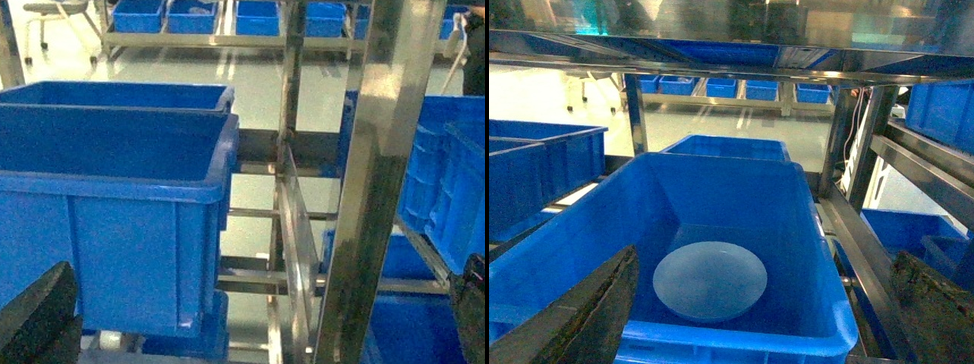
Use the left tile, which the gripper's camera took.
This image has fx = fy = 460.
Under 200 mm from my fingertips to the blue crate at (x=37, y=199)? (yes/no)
no
